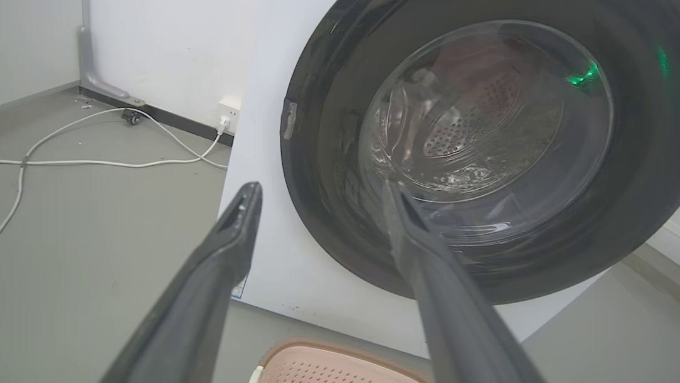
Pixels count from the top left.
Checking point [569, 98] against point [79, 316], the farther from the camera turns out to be point [79, 316].
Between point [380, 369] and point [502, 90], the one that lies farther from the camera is point [380, 369].
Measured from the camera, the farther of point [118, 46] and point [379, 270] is point [118, 46].
